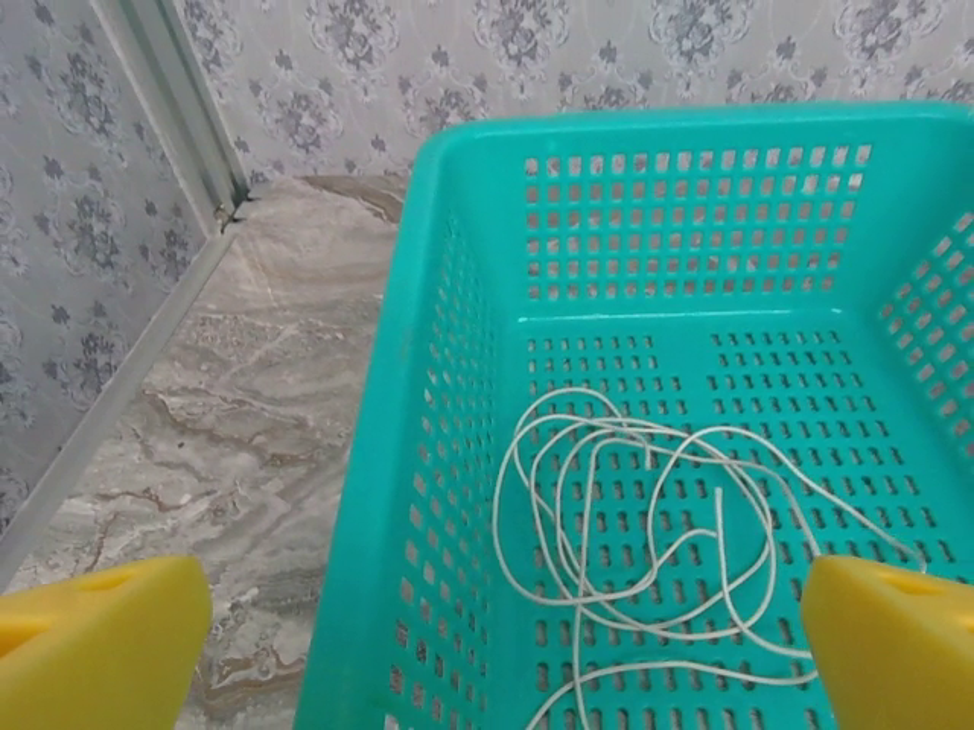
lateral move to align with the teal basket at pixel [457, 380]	Left: 17 mm
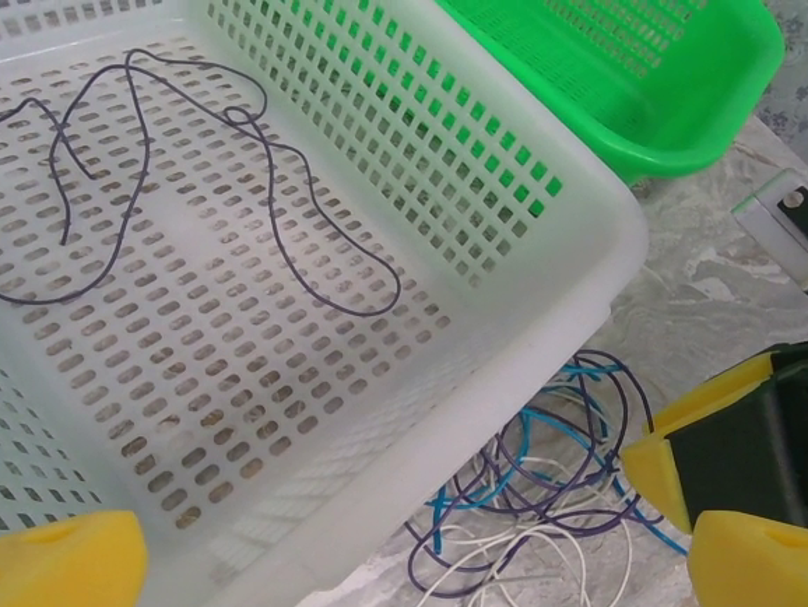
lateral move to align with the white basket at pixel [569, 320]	Right: 56 mm
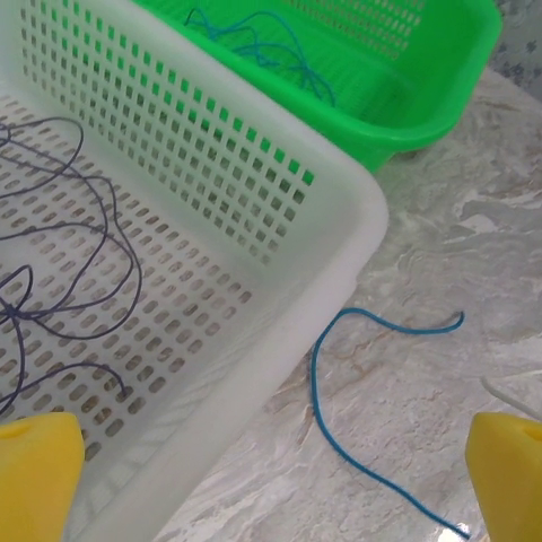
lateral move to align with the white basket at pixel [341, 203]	Right: 36 mm
